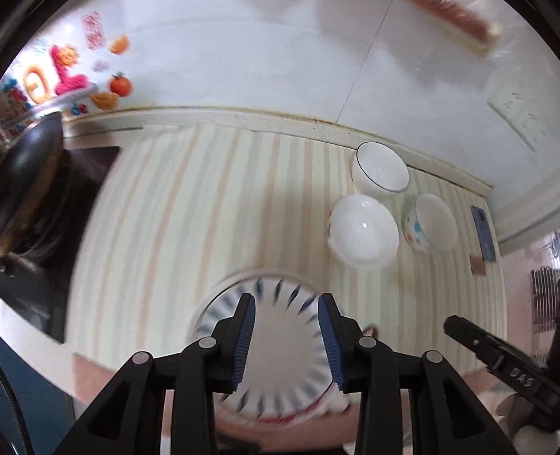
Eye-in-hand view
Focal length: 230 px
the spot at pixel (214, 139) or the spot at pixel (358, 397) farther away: The spot at pixel (214, 139)
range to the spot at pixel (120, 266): 28.6 cm
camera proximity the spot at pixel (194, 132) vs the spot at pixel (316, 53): The spot at pixel (316, 53)
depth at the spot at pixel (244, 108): 39.8 cm
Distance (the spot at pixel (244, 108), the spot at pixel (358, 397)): 54.1 cm
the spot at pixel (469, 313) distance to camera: 33.6 cm
